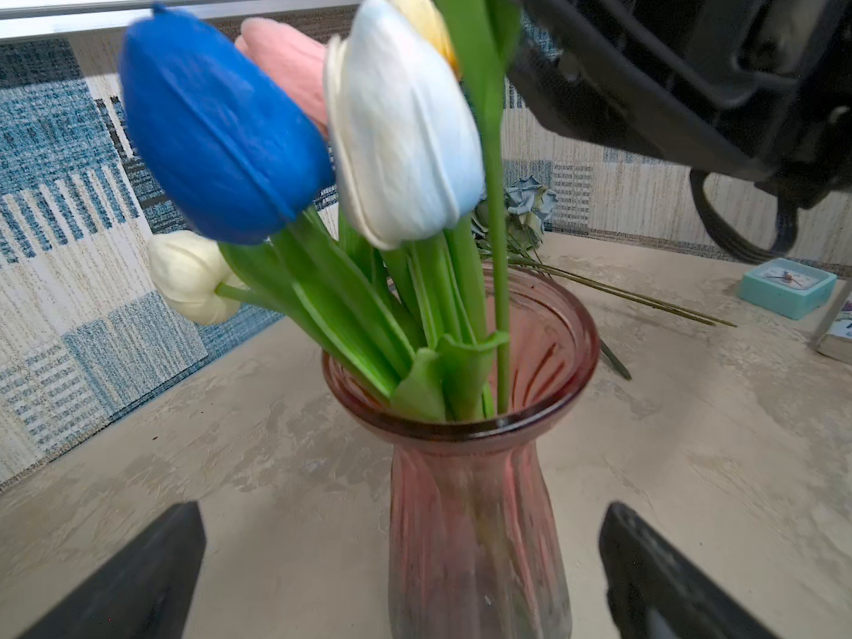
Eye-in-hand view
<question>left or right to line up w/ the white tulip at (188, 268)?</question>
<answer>Left</answer>
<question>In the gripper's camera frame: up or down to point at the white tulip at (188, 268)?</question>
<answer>Up</answer>
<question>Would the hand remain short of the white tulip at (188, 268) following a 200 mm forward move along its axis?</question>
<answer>No</answer>
